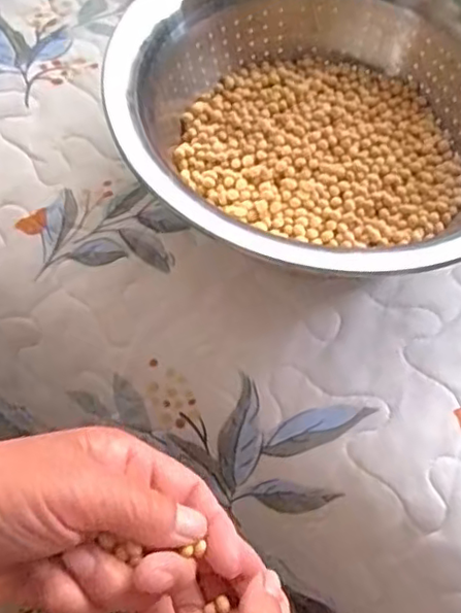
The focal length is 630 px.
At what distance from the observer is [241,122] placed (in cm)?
42.2

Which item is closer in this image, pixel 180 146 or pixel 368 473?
pixel 368 473

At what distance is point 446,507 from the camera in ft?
1.15

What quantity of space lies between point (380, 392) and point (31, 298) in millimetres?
224

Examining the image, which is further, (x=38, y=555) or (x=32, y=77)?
(x=32, y=77)

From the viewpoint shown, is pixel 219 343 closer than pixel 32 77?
Yes

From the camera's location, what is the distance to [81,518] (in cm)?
25.0

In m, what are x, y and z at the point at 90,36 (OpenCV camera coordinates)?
(-0.107, -0.206, 0.484)

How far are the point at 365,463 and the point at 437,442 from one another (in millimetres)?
43

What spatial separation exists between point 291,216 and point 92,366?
0.15 m

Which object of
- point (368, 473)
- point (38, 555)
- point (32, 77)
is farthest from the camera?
point (32, 77)

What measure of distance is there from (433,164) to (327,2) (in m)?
0.14

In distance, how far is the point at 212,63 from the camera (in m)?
0.44

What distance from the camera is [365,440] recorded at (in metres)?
0.36

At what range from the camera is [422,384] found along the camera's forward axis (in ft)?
1.21

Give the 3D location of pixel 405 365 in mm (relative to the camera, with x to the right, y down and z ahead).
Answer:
(104, 35, 373)

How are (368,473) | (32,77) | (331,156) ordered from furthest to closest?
(32,77) > (331,156) > (368,473)

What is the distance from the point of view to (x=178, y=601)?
31.1 cm

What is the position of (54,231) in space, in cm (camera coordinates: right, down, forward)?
(-11.3, -4.9, 41.3)

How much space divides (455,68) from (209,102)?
0.17m

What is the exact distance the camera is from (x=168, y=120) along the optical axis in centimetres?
41.8

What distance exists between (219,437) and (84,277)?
132mm

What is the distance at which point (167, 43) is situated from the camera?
1.299 feet
